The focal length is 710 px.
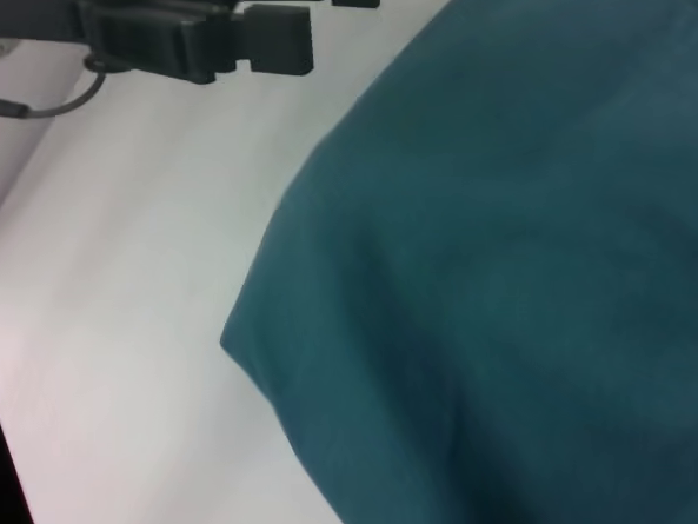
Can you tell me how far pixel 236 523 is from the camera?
1.049ft

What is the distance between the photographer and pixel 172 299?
1.447 ft

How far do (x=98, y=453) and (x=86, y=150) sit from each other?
33.6 centimetres

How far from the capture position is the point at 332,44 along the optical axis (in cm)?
43.4

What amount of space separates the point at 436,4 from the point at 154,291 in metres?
0.244

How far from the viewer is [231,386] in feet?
1.195

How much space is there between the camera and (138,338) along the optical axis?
0.450m

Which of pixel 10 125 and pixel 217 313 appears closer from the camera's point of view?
pixel 217 313

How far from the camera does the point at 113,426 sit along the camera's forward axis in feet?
1.400

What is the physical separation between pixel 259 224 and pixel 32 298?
293 millimetres

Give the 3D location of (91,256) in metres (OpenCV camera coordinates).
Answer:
(-0.199, -0.004, 0.558)

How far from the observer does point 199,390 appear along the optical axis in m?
0.382

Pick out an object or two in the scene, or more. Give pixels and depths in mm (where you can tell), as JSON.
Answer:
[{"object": "shirt", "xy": [510, 278]}, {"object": "pale table", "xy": [123, 337], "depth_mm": 464}]

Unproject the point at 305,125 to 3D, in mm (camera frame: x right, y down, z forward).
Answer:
(-25, -80, 418)

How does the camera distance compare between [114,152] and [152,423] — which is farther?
[114,152]

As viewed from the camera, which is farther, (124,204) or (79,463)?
(124,204)

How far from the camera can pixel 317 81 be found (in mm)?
429
